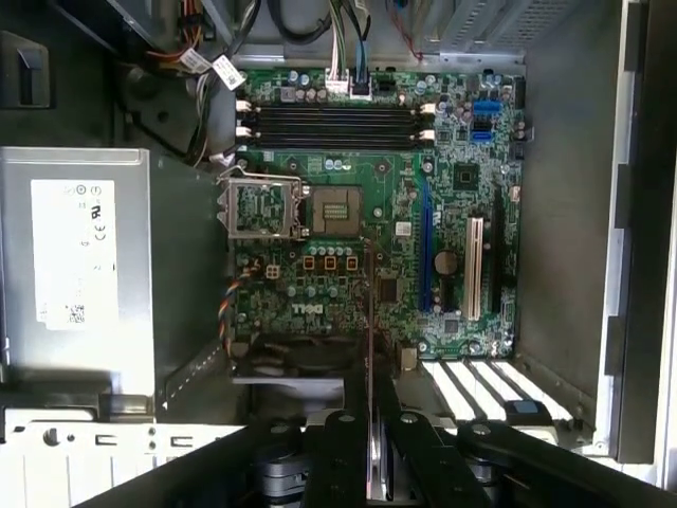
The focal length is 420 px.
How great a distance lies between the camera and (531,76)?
345 millimetres

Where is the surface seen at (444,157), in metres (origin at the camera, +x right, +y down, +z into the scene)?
(0.089, -0.086, 0.354)

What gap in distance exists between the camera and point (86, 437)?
207 mm

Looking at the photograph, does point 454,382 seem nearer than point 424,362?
Yes

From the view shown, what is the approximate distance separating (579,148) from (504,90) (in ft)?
0.32

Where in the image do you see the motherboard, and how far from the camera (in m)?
[443,169], 0.355 m

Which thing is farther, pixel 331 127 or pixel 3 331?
pixel 331 127

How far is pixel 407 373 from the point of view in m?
0.34

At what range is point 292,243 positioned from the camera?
1.173 feet

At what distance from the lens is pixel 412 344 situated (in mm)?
358

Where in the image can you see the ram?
[370, 308]

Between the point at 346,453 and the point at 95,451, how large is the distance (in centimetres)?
17.8

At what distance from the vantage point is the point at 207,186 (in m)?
0.31

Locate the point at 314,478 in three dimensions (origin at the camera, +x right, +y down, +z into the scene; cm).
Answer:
(-0.5, 4.3, 8.2)

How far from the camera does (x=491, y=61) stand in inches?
14.06

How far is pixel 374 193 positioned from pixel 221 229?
13.2 cm

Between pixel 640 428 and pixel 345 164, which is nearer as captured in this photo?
pixel 640 428

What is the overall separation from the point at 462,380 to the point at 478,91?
23.6cm

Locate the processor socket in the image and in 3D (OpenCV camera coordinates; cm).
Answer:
(335, 211), at (-0.3, -4.0, 35.6)

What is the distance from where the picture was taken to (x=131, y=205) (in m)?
0.21
